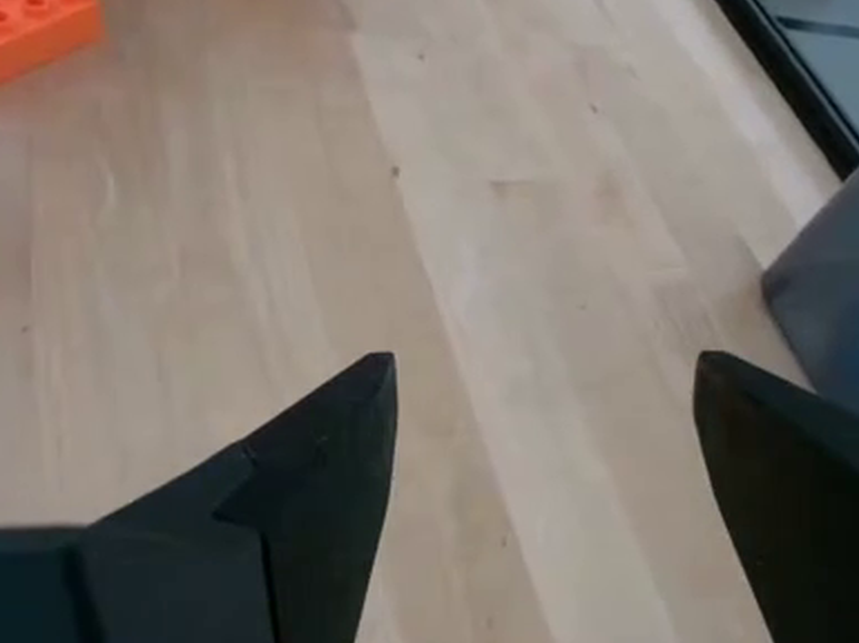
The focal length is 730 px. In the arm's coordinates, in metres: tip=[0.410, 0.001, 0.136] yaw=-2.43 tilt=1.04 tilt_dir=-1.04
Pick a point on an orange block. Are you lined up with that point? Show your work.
Orange block: pixel (7, 21)
Where the gripper would land if lowered vertically: (367, 598)
Gap right in the image ≈ -0.158 m
Gap up in the image ≈ 0.178 m
Image right, in the arm's axes = (cos(yaw), sin(yaw)) = (cos(-2.43), sin(-2.43)) = (-0.757, -0.653)
Image up, in the arm's axes = (-sin(yaw), cos(yaw)) = (0.653, -0.757)
Move = gap right × image right + gap up × image up = -0.158 × (-0.757, -0.653) + 0.178 × (0.653, -0.757) = (0.236, -0.032) m
Target = tip + move = (0.410, 0.001) + (0.236, -0.032) = (0.646, -0.031) m
Length of the move = √(0.236² + (-0.032)²) = 0.238 m
Lined up (within 0.02 m)? 0.238 ≥ 0.02, so no
